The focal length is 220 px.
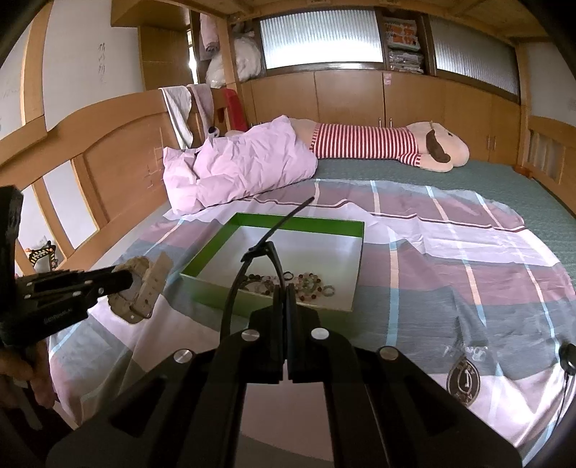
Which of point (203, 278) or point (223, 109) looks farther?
point (223, 109)

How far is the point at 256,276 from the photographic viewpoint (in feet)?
1.32

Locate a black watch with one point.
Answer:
[266, 248]

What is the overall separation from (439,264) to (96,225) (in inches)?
34.01

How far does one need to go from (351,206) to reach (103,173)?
720 mm

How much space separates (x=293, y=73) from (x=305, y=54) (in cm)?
16.9

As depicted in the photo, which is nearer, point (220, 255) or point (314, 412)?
point (314, 412)

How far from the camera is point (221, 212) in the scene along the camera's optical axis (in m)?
0.65

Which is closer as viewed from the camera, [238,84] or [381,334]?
[381,334]

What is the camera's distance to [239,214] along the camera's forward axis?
18.95 inches

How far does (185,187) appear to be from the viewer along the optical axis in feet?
2.13

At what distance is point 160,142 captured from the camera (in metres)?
0.68

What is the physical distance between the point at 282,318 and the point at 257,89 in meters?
1.37

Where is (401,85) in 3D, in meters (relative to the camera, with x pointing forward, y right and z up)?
(0.885, 0.637, 0.818)

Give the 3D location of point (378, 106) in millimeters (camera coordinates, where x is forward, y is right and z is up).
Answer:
(998, 520, 708)

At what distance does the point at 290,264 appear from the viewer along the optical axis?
0.43 meters

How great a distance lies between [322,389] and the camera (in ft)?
0.73

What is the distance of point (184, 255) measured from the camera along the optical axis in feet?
1.57
